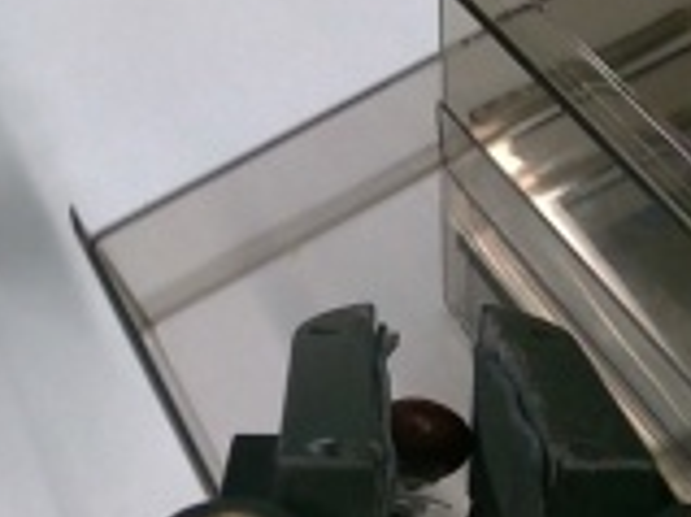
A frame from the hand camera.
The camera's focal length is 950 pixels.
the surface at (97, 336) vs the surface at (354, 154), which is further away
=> the surface at (97, 336)
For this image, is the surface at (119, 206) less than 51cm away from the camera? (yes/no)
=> yes
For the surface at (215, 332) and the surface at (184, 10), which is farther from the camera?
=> the surface at (184, 10)
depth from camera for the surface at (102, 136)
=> approximately 30.0cm
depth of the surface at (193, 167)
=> approximately 28.9cm
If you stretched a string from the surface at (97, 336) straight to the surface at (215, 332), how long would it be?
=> approximately 3.3cm
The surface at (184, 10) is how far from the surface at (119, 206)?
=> approximately 8.5cm
